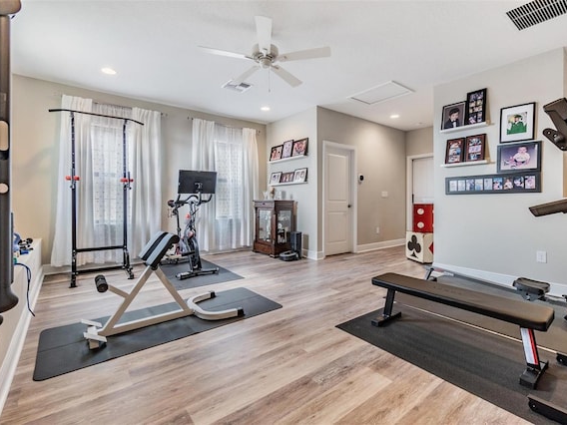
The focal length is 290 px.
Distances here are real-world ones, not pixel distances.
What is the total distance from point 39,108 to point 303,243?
4.36 metres

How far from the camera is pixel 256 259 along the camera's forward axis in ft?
16.4

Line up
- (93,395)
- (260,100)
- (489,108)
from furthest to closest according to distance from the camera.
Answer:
(260,100) → (489,108) → (93,395)

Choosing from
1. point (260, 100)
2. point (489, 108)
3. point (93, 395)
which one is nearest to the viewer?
point (93, 395)

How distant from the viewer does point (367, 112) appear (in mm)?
5256

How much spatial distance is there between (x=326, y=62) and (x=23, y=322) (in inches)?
149

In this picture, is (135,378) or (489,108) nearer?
(135,378)

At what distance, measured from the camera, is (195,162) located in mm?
5169

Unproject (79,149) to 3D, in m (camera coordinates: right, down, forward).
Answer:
(-2.82, -0.88, 4.10)

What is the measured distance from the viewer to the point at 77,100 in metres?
4.09

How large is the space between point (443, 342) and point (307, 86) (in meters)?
3.49

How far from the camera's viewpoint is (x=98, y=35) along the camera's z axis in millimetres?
2870

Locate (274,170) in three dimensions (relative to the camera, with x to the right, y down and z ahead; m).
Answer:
(-0.19, -0.88, 6.06)

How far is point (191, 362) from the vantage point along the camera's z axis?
6.17 feet

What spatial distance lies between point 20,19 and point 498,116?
5006 mm

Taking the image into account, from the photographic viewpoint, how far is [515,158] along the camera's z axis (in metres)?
3.29

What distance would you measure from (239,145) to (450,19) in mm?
3952

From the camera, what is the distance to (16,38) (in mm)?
2956

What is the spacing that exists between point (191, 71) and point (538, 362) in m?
4.22

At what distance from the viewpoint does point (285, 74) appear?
116 inches

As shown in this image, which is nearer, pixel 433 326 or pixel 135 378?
pixel 135 378

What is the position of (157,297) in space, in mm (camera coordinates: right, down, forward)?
(-1318, 892, 3081)

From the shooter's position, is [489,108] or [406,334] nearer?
[406,334]
